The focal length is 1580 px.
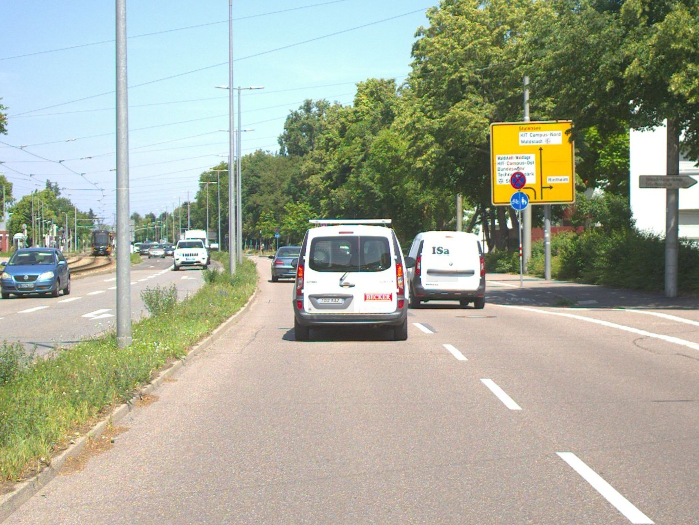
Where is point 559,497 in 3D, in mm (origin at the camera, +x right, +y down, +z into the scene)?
(1263, 1407, 9535)

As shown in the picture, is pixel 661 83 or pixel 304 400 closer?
pixel 304 400

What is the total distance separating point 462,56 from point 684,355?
5088 cm

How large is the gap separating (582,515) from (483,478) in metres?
1.41

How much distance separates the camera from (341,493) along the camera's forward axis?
959 centimetres

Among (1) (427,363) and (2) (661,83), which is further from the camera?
(2) (661,83)

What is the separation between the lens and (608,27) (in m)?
36.9

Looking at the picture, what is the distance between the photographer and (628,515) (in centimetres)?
891

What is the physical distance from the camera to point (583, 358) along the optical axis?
20.3m

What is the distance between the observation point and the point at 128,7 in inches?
759

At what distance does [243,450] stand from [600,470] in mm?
2605

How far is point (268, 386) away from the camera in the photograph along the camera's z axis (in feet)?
53.6

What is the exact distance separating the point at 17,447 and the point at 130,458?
3.55 feet

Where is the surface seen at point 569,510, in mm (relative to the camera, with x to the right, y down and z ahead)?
(1247, 1398, 8983)

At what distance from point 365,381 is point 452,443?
5.01 metres

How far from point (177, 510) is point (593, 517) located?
2.36 m

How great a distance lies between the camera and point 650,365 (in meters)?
19.4

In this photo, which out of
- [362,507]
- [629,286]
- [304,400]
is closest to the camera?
[362,507]

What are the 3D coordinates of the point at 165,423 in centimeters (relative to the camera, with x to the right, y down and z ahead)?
(-152, 132, 1310)

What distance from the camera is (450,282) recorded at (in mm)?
35183

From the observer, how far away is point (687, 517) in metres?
8.90

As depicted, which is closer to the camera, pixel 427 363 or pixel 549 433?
pixel 549 433

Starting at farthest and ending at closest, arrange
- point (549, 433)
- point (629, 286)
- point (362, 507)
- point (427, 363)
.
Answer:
point (629, 286), point (427, 363), point (549, 433), point (362, 507)
